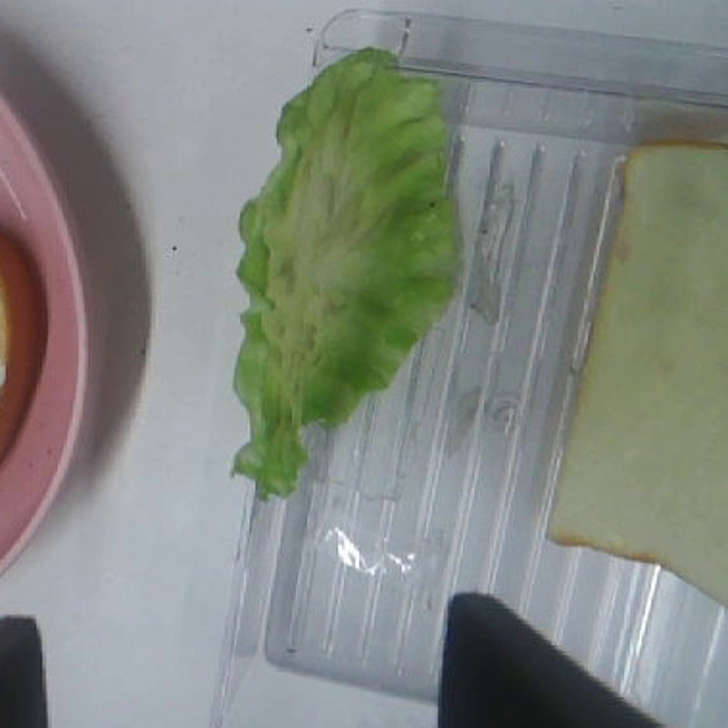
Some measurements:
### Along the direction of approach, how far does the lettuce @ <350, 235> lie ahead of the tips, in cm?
approximately 16.1 centimetres

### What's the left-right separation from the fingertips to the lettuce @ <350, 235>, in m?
right by 0.037 metres

